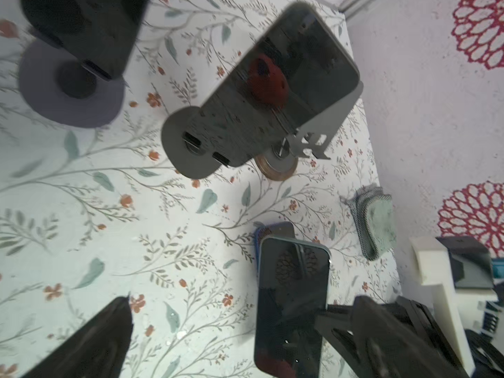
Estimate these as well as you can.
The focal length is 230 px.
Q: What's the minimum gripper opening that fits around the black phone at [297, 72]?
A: 70 millimetres.
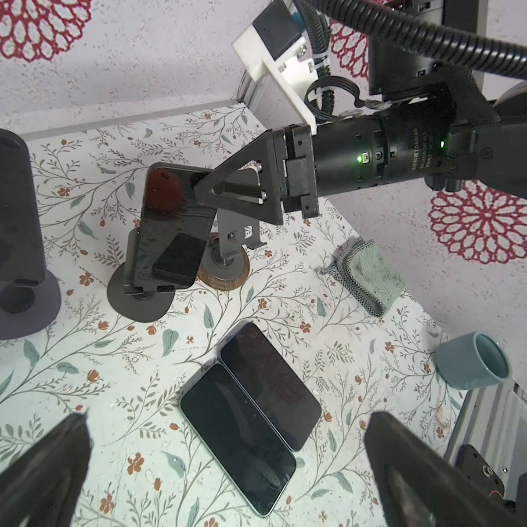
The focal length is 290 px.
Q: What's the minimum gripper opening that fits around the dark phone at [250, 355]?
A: 63 millimetres.
